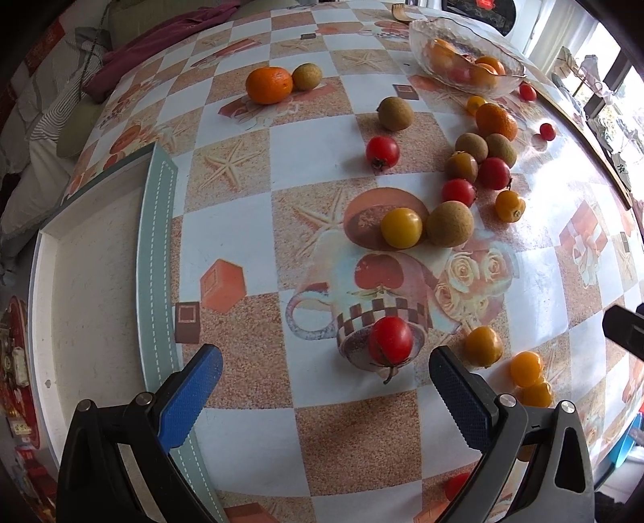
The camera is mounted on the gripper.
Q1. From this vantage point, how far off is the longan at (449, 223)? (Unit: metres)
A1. I'd estimate 0.115 metres.

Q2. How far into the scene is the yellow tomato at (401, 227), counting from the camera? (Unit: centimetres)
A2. Roughly 11.9 centimetres from the viewpoint.

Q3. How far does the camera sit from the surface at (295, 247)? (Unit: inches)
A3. 5.5 inches from the camera.

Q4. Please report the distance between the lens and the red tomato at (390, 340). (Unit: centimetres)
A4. 10.5 centimetres.

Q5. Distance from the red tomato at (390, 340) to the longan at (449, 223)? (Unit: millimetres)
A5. Straight line: 66 millimetres.

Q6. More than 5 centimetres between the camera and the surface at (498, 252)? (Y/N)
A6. Y

